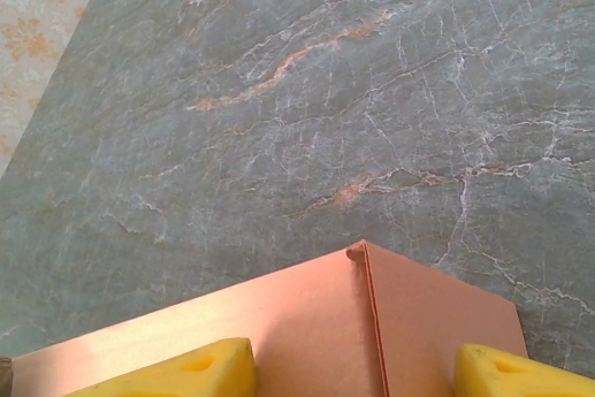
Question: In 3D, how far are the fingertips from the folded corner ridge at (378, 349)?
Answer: 0.6 in.

